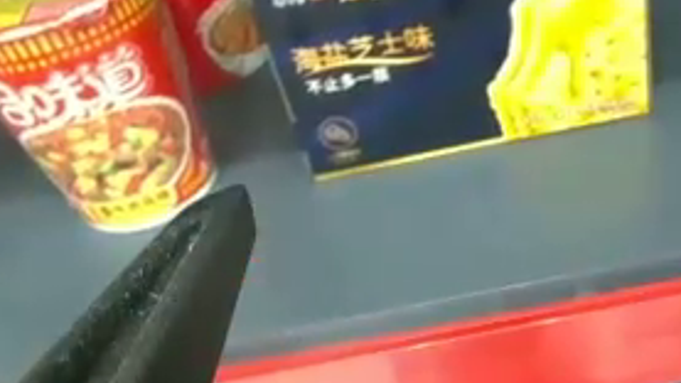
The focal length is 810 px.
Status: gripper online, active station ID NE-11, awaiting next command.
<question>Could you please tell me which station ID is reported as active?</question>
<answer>The active station ID is NE-11.</answer>
<question>Distance of the noodle cup near [84, 69] from the lens?</question>
<answer>32.9 cm</answer>
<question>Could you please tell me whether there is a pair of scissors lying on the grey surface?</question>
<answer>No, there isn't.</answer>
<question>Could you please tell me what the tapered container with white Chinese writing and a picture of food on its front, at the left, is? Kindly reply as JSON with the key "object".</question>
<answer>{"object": "instant noodle cup"}</answer>
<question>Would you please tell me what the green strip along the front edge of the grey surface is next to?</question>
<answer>The strip along the front edge of the grey surface is red, not green.</answer>
